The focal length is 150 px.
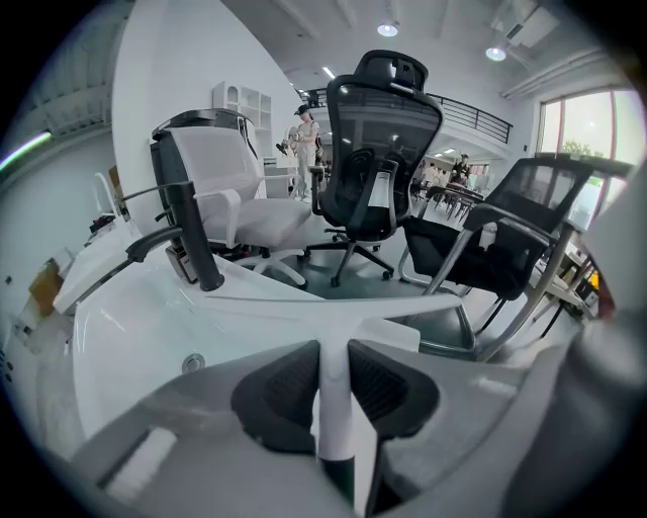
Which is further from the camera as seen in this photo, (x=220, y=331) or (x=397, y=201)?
(x=397, y=201)

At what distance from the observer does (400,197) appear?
674mm

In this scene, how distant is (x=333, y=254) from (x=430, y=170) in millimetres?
4854

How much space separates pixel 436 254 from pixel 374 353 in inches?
19.64

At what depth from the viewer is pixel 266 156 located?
7.244ft

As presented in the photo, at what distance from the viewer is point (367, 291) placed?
2.872ft

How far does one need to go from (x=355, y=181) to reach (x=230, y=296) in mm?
662

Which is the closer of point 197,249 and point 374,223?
point 197,249

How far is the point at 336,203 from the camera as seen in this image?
0.67 m

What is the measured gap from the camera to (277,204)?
0.75m

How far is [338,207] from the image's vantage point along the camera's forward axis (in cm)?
67.6

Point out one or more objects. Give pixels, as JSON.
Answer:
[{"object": "squeegee", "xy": [333, 396]}]

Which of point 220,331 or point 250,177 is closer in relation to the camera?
point 220,331

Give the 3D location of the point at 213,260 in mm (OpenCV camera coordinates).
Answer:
(-191, -2, 224)

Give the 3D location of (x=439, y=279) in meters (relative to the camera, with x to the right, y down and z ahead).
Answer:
(0.337, 0.054, 0.395)

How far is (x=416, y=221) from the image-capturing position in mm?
680

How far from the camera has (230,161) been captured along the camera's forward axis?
2.151ft

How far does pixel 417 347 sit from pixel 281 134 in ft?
11.12
